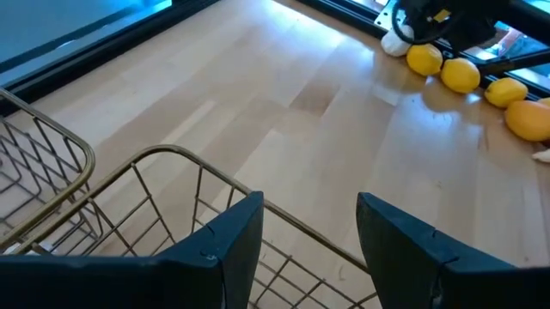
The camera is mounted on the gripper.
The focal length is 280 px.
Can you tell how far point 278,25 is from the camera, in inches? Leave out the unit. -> 20.4
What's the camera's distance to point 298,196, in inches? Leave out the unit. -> 12.4
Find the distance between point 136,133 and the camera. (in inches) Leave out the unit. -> 12.5
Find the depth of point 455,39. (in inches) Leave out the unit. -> 15.7
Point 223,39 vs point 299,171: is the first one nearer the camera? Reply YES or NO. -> NO
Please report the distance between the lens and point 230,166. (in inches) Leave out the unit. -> 12.6
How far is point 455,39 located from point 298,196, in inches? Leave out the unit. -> 12.9
